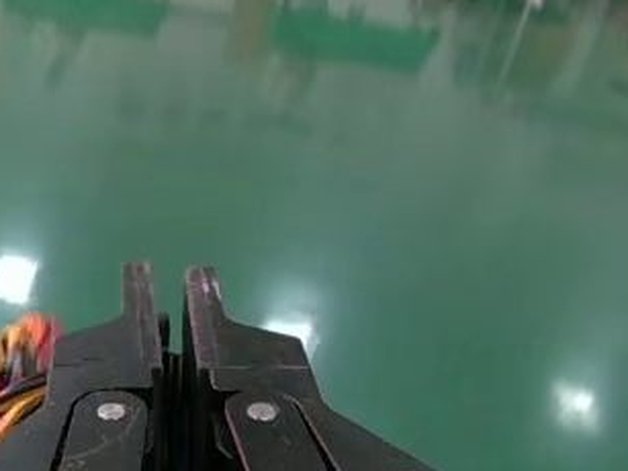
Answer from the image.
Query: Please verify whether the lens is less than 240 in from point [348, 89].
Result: Yep
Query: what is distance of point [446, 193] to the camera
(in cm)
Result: 328.8 cm
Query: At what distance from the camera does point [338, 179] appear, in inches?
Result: 125.2 in
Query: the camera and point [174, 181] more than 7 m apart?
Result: Nope
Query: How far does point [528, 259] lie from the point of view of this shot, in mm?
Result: 2997 mm
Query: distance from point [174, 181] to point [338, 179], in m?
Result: 0.593 m
